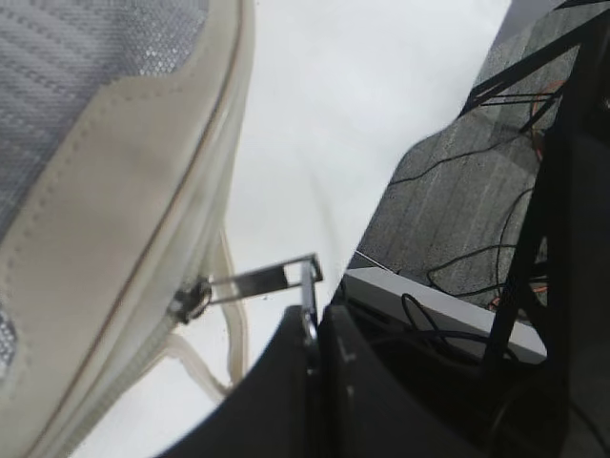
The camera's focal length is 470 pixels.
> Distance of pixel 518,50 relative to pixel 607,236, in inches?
49.4 inches
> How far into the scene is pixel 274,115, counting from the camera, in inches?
11.3 inches
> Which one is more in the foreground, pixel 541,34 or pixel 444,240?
pixel 444,240
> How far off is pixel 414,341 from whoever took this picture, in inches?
21.9 inches
